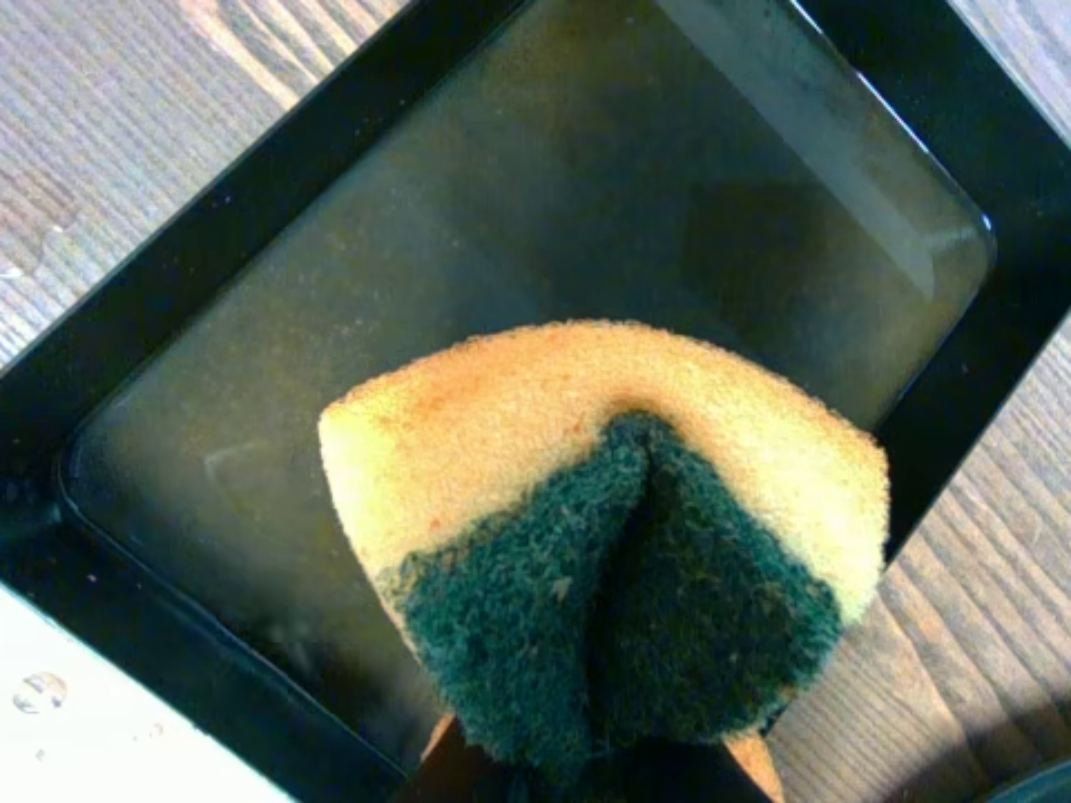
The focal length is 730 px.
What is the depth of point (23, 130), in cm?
18.3
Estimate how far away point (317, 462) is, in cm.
19.5
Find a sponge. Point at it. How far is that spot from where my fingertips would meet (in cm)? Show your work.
Where the fingertips would meet: at (572, 659), depth ≈ 9.5 cm
Sponge: at (610, 502), depth ≈ 6.5 cm
Forward = object depth − fingertip depth = 6.5 − 9.5 = -3.0 cm
Right of the fingertips ≈ 0.4 cm
Down from the fingertips ≈ -2.5 cm
Total distance = √(forward² + right² + down²) = √((-3.0)² + 0.4² + (-2.5)²) = 3.9 cm
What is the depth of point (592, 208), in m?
0.218
